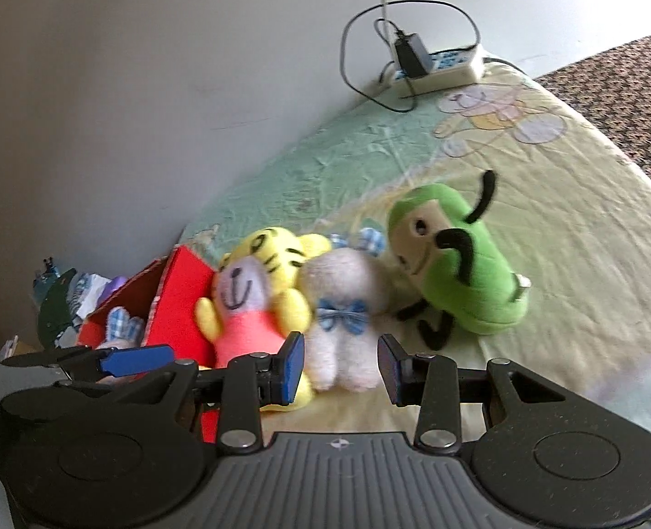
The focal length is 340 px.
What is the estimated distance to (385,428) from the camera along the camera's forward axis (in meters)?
0.228

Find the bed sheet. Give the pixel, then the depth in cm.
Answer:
(593, 195), 22.0 cm

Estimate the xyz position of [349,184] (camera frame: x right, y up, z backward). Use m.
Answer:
(0.033, 0.110, -0.456)

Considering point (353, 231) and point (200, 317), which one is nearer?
point (200, 317)

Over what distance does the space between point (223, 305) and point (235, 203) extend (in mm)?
412

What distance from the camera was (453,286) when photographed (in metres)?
0.206

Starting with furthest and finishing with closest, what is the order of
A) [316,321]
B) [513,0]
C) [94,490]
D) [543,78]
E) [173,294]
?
1. [543,78]
2. [513,0]
3. [173,294]
4. [316,321]
5. [94,490]

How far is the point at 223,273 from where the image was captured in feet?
1.021

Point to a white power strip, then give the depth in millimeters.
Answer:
(438, 69), 443 millimeters

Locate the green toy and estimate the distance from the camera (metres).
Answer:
[459, 266], 0.198 metres

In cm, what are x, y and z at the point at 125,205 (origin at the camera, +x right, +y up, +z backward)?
(-51.6, 14.9, -76.1)

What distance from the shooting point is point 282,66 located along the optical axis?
55.3cm

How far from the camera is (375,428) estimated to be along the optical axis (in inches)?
9.17

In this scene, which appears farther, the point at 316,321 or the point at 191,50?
the point at 191,50

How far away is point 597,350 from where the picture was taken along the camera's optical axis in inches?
6.42

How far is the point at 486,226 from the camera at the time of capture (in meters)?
0.279

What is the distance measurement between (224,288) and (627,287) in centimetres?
32.9

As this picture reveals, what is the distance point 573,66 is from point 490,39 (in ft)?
0.685

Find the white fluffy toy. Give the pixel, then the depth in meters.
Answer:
(342, 306), 0.262 meters

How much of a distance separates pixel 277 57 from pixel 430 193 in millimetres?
474

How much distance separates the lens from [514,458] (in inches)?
1.85
